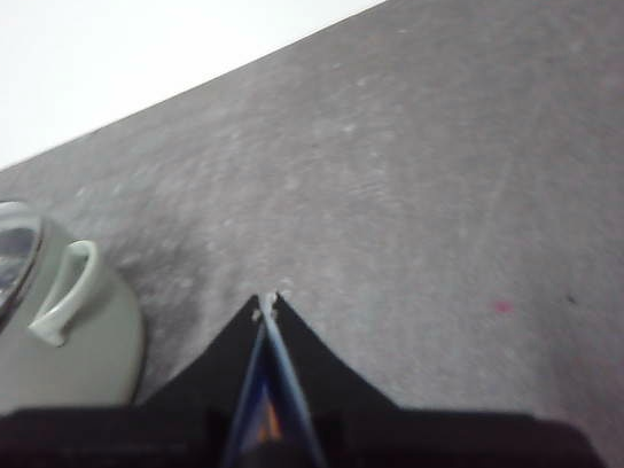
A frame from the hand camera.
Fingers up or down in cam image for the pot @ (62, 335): down
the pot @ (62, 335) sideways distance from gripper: left: 12.8 cm
